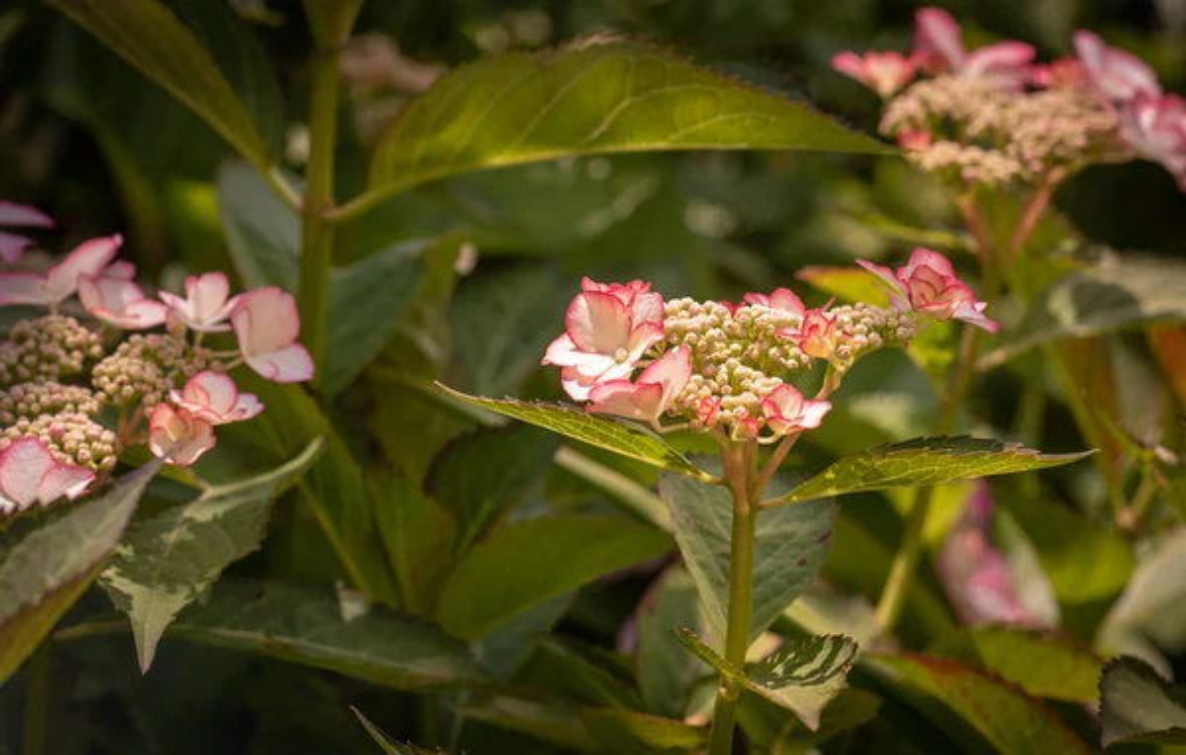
Along the viewing direction, how far away is the flower stem @ column 319, row 200?
A) 225 millimeters B) 488 millimeters C) 1058 millimeters
B

From this vantage point, how far off is the veined broad leaf @ column 588, row 113?
A) 222 millimeters B) 470 millimeters C) 50 millimeters D) 105 millimeters
B

Checking: how far is the pink and white petal @ column 82, row 265 from my camera right now?
A) 94 millimeters B) 204 millimeters C) 442 millimeters
C

How far away does the four-petaled pink floret @ column 931, row 289 sit from the point where this was shot?
A) 396 millimeters B) 852 millimeters C) 85 millimeters D) 184 millimeters
A

